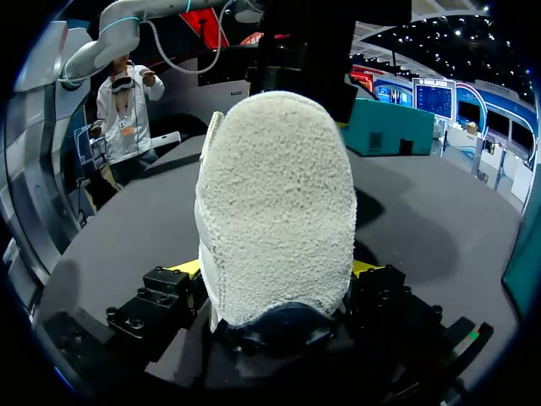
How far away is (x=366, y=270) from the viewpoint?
0.263 feet

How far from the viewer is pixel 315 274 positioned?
61mm

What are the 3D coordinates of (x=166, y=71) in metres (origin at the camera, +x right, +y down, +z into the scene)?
(-1.588, -1.869, 1.868)

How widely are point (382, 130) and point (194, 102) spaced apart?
2567 millimetres

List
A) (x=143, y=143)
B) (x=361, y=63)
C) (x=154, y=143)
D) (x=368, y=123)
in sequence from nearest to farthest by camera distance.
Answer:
(x=368, y=123)
(x=143, y=143)
(x=154, y=143)
(x=361, y=63)

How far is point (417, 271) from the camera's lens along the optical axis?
0.369ft

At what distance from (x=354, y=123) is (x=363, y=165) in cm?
13.2

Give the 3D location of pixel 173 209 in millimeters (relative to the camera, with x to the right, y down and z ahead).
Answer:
(-150, 21, 242)

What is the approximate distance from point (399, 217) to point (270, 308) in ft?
0.673

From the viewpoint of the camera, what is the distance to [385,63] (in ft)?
14.318

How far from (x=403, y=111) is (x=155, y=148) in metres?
2.400

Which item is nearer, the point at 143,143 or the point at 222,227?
the point at 222,227

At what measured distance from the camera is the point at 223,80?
209.7 cm

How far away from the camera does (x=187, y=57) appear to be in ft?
5.979

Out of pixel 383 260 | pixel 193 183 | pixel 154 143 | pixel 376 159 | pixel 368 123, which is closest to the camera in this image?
pixel 383 260

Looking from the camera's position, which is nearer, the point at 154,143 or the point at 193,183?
the point at 193,183

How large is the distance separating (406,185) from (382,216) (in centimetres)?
12.7

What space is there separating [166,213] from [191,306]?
200mm

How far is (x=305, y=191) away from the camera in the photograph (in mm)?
59

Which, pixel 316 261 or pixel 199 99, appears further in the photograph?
pixel 199 99

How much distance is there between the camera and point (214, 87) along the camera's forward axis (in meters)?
2.113

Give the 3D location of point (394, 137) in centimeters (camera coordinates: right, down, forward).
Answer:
(31.4, -14.9, 36.6)

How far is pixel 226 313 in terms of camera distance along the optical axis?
61 mm
